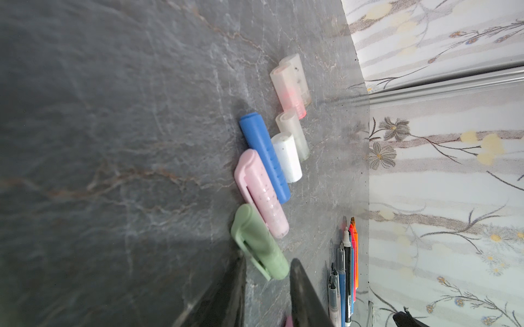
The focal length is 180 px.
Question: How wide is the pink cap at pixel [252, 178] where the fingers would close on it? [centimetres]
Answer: ~1.6 cm

